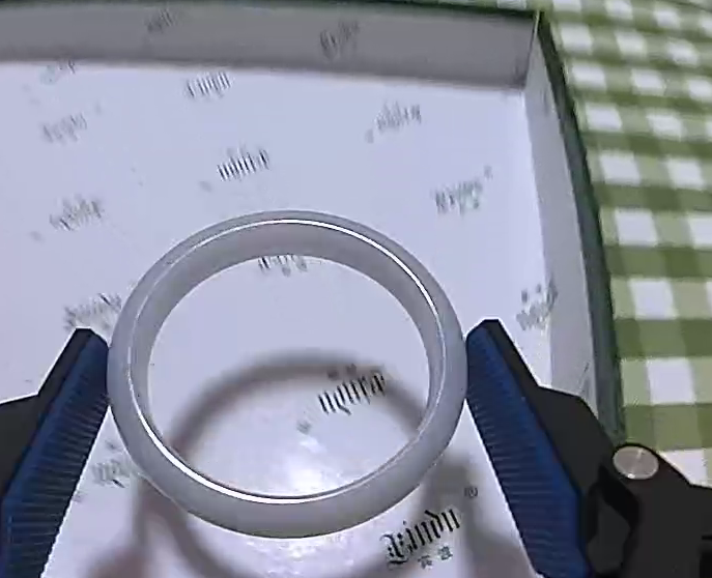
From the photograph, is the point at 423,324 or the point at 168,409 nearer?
the point at 423,324

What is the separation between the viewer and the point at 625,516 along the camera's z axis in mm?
76

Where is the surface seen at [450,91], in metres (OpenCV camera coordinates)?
(0.036, -0.073, 0.229)

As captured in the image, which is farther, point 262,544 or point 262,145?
point 262,145

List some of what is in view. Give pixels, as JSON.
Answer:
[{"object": "pale white bangle", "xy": [289, 371]}]

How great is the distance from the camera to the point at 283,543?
0.443 ft

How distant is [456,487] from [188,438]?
0.065m

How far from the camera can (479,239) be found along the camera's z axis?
18.8 centimetres

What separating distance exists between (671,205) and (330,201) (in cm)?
11.8

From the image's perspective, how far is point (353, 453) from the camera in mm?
149

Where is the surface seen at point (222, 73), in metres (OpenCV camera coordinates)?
(-0.052, -0.084, 0.234)

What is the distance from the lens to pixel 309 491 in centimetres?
14.3

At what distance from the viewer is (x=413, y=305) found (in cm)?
12.6

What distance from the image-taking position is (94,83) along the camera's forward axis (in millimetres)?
231

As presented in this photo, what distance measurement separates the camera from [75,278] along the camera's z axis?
17.6cm

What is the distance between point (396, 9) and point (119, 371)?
6.58 inches

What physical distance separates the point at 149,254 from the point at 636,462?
0.482 ft

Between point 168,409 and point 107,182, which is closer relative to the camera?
point 168,409
